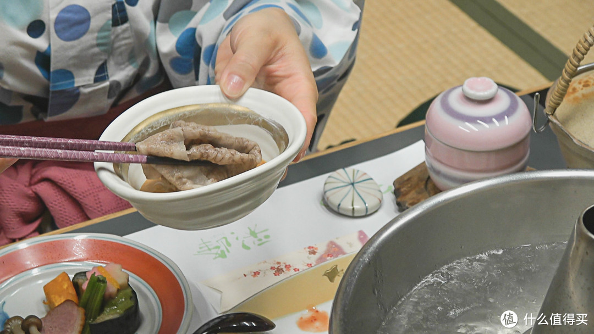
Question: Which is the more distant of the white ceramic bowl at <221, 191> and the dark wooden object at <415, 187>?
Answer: The dark wooden object.

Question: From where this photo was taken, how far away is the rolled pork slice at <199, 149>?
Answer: 21.2 inches.

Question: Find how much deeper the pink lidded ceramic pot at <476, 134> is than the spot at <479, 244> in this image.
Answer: 4.0 inches.

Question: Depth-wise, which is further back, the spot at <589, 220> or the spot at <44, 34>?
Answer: The spot at <44, 34>.

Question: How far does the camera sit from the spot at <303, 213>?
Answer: 27.8 inches.

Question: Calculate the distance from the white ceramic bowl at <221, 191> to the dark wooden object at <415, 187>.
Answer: 9.7 inches.

